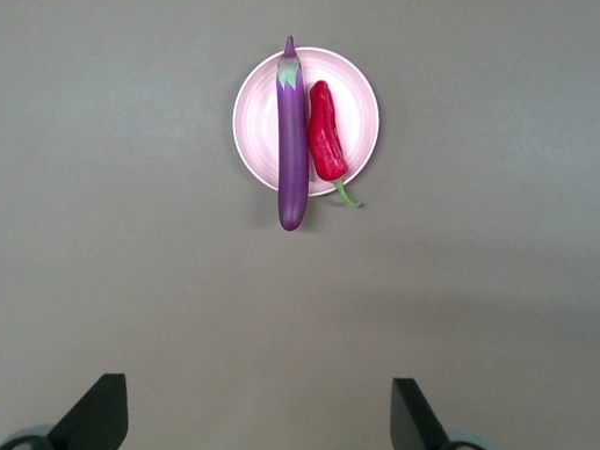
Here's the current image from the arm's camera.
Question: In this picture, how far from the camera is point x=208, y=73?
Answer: about 0.631 m

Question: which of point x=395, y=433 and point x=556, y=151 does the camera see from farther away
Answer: point x=556, y=151

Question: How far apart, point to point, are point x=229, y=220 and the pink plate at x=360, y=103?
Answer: about 0.248 m

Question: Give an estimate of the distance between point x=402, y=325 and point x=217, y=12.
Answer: about 0.519 m

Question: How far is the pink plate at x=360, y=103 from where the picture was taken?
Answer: about 0.620 m

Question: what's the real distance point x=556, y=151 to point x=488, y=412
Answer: about 0.399 m

